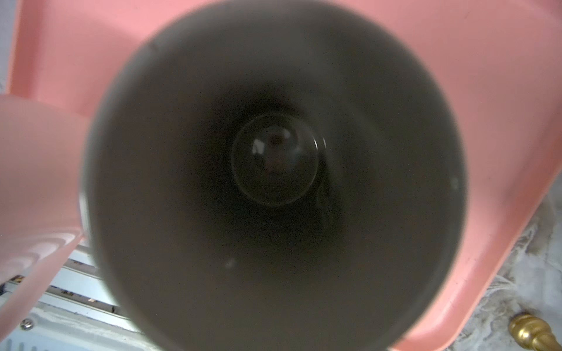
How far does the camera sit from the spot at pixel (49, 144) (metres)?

0.092 m

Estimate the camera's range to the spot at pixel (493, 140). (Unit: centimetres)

15.1 cm

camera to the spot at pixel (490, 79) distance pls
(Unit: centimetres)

14.3 cm

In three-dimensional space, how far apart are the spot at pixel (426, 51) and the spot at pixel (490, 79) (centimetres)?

5.2 cm

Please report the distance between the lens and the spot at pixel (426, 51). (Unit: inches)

5.5 in

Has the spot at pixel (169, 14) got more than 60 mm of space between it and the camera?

Yes

